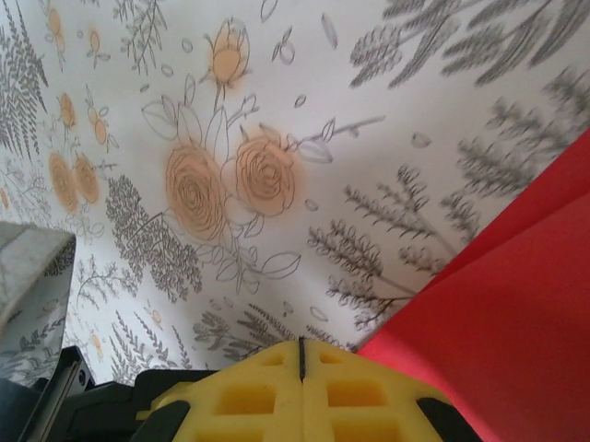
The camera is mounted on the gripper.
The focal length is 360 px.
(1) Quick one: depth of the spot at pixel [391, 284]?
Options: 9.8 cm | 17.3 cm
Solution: 9.8 cm
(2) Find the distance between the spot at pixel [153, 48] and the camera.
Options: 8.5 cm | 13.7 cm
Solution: 13.7 cm
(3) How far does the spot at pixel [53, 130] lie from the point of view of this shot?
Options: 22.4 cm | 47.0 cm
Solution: 22.4 cm
